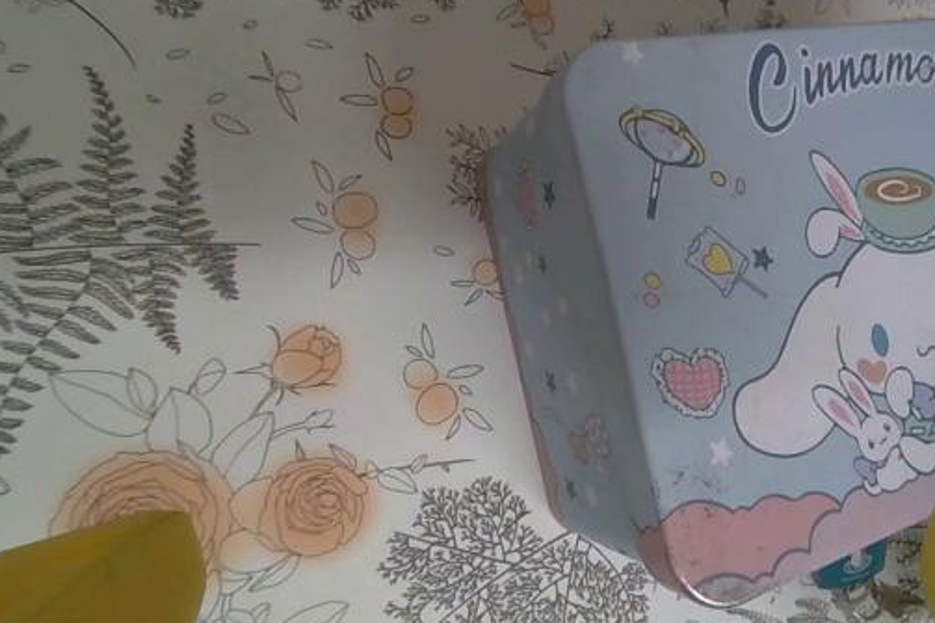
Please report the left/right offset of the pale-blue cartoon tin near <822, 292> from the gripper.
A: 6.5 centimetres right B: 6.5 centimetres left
A: 6.5 centimetres right
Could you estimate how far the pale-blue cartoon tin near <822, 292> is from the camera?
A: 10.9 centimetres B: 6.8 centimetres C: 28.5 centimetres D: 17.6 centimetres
D: 17.6 centimetres
